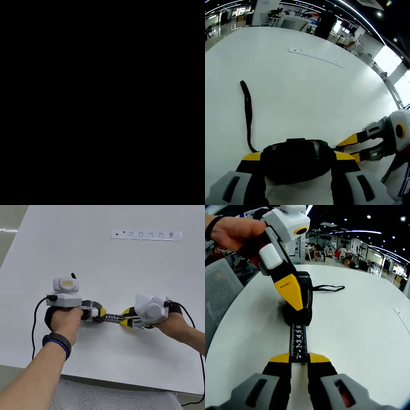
[request] please estimate depth for the spot at pixel (352, 359)
[reply] 120 mm.
[request] Check whether the distance from the camera to the spot at pixel (317, 333) is below 77 mm. Return a boolean.
[reply] False
[request] Which is more close to camera, the spot at pixel (377, 312) or the numbered blade seen at (298, 341)?
[reply] The numbered blade seen at (298, 341).
[request] Give the 3D distance separating the case seen at (305, 301) and the numbered blade seen at (298, 341).
[reply] 64 mm.
[request] The case seen at (305, 301) — depth?
[reply] 146 mm.
[request] How far from the camera would you say the spot at pixel (239, 288) is?
[reply] 268 mm.
[request] Please tell me the depth of the spot at pixel (223, 323) as seen from the camera.
[reply] 148 mm.
[request] For this image, determine the depth of the spot at pixel (363, 304).
[reply] 243 mm.
